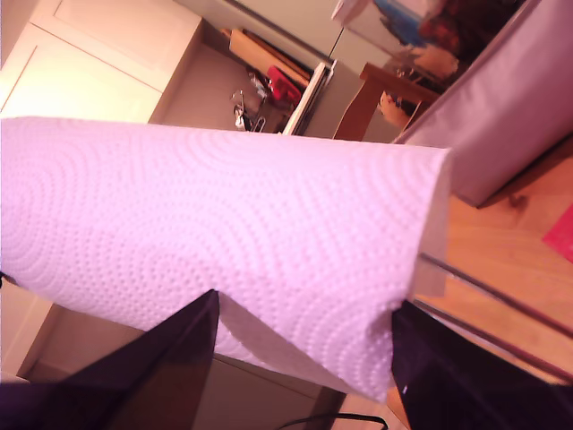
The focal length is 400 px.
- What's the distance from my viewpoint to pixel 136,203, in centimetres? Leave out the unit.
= 15.5
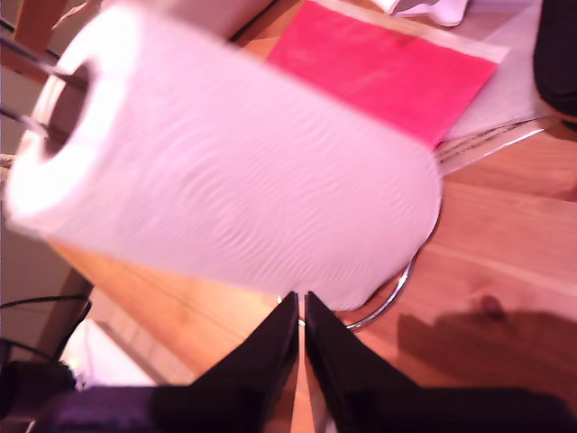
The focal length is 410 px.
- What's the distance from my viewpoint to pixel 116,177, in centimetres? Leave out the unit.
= 14.6
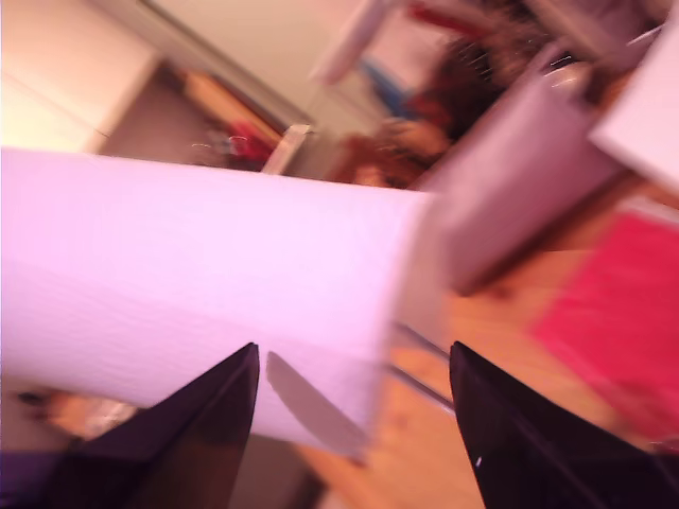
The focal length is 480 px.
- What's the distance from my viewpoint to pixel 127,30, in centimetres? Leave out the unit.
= 218.4
